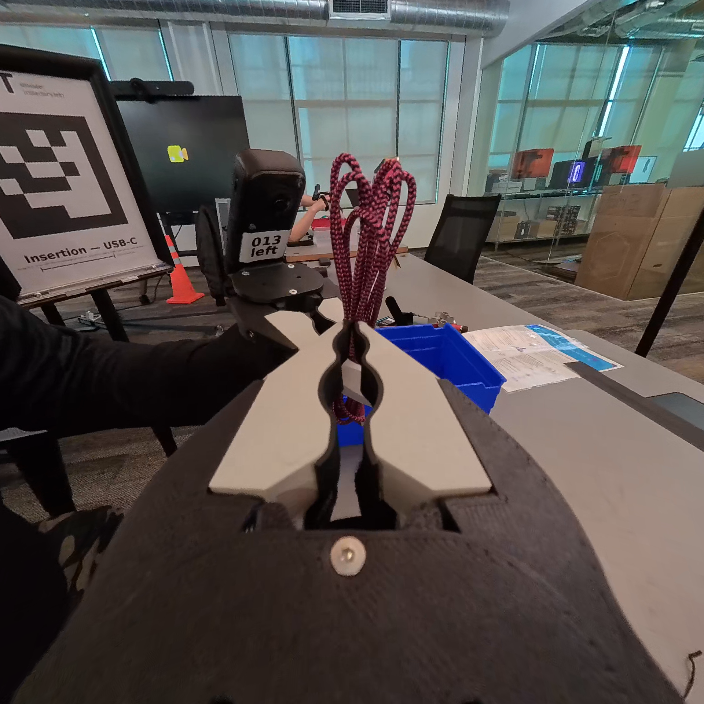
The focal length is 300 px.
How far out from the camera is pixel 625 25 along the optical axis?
3672 mm

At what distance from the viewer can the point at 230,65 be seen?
3817mm

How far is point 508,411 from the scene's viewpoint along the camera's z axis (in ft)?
1.648

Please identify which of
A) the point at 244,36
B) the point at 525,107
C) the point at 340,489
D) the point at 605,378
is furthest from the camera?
the point at 525,107

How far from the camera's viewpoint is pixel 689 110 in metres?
3.953

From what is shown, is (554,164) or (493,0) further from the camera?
(554,164)

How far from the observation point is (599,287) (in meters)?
2.971

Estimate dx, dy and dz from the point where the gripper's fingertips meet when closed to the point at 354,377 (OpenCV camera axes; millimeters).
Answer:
(1, 30, 22)

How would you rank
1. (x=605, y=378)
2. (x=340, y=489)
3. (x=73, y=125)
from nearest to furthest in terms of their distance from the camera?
(x=340, y=489), (x=73, y=125), (x=605, y=378)

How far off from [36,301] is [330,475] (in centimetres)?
64.4

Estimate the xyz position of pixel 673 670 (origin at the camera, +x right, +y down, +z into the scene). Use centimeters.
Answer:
(25.1, 24.9, 23.1)

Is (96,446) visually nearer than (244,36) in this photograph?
Yes

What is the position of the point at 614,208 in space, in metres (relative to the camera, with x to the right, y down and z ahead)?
(2.437, -1.333, 2.743)

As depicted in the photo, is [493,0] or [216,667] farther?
[493,0]

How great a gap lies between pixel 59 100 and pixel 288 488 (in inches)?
26.42

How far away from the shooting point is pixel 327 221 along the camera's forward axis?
7.836ft

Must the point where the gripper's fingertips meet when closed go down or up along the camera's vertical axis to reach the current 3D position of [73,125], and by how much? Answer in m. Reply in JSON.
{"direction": "up", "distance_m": 0.325}

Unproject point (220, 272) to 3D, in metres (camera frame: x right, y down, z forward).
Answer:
(-0.854, -0.512, 1.913)

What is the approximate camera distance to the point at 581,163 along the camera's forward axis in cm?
457.2

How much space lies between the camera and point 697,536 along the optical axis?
1.039 ft

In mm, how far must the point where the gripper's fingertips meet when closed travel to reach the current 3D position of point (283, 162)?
120

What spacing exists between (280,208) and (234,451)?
18.5 cm

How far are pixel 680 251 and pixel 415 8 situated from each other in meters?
3.771

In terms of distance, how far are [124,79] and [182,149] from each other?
6.621 feet

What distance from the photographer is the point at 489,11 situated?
348.3 centimetres

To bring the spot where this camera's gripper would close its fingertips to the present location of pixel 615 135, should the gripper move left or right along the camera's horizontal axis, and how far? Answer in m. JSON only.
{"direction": "right", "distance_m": 4.011}

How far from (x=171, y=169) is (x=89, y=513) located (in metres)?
3.640
